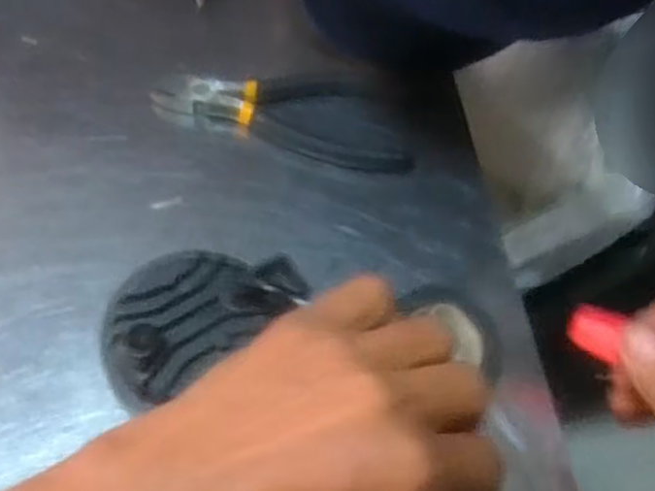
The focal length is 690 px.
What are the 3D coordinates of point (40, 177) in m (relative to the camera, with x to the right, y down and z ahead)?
(-0.150, -0.036, 0.355)

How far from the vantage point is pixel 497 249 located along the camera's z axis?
0.365 m

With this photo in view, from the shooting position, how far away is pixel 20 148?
363mm

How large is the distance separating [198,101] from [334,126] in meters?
0.078

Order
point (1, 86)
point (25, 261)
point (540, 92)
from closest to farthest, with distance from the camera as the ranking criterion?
point (25, 261)
point (1, 86)
point (540, 92)

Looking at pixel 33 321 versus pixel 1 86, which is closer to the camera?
pixel 33 321

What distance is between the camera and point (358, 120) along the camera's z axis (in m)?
0.403

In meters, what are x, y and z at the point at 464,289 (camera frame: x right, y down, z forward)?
(0.067, 0.022, 0.344)

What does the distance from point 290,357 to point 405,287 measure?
0.122m

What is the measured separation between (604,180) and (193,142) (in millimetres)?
263

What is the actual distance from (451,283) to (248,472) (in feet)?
0.548

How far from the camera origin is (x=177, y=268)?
296 mm

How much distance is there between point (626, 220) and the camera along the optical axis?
467mm

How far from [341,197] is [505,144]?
0.154m

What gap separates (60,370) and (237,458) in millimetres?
129

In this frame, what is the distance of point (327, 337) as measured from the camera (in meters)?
0.235

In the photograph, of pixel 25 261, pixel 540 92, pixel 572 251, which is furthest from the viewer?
pixel 572 251

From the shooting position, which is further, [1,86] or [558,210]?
[558,210]

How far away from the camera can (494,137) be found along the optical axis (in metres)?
0.471

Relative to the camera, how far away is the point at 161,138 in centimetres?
38.4

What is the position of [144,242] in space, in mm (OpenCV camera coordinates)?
(-93, -2, 346)

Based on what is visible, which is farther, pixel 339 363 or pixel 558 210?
pixel 558 210

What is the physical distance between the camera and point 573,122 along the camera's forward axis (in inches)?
17.69
